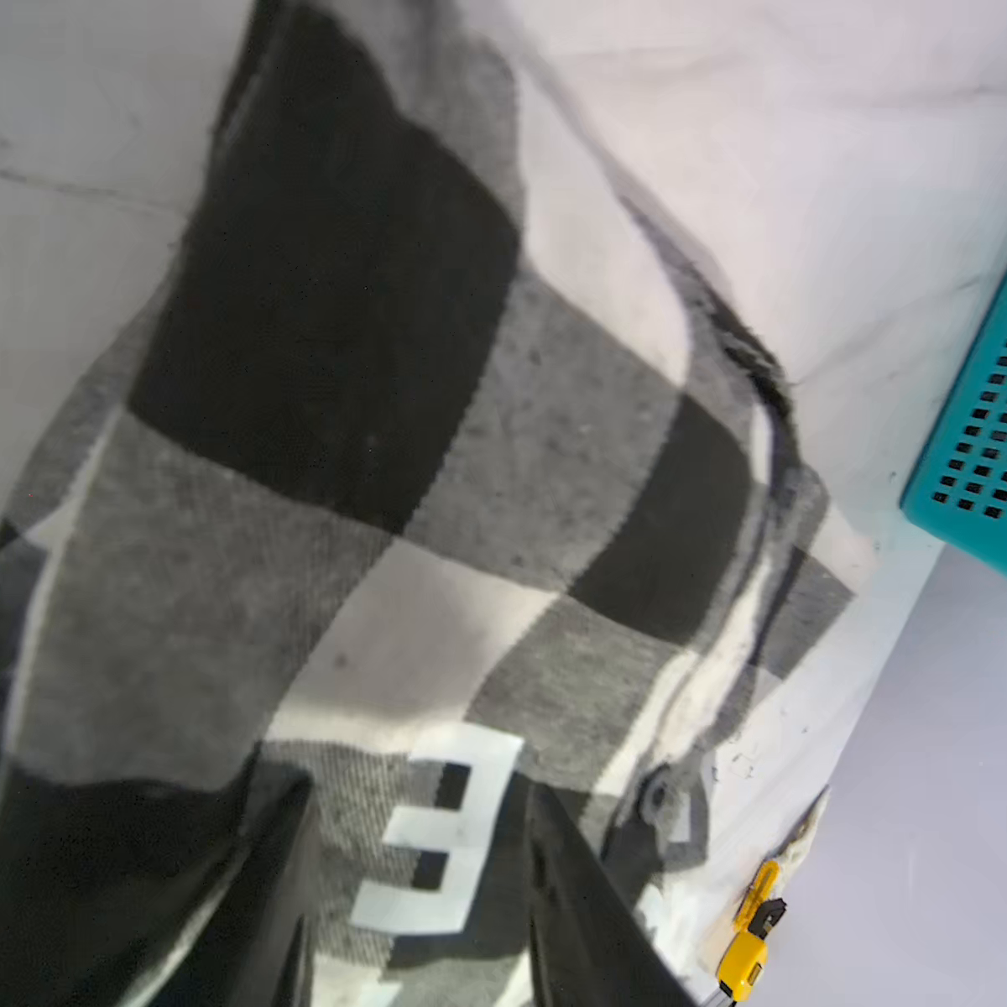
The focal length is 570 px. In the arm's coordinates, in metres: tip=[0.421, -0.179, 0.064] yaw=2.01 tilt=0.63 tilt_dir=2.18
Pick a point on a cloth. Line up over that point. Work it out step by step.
Cloth: pixel (428, 505)
Going straight down, the gripper lands at: (384, 768)
Offset right in the image ≈ 0.009 m
Offset up in the image ≈ 0.048 m
Image right, in the arm's axes = (cos(yaw), sin(yaw)) = (cos(2.01), sin(2.01)) = (-0.425, 0.905)
Image up, in the arm's axes = (-sin(yaw), cos(yaw)) = (-0.905, -0.425)
Move = offset right × image right + offset up × image up = 0.009 × (-0.425, 0.905) + 0.048 × (-0.905, -0.425) = (-0.047, -0.012) m
Goal = tip + move = (0.421, -0.179) + (-0.047, -0.012) = (0.374, -0.191) m
Distance to move = √((-0.047)² + (-0.012)²) = 0.049 m
Lined up before moving (within 0.02 m)? 0.049 ≥ 0.02, so no
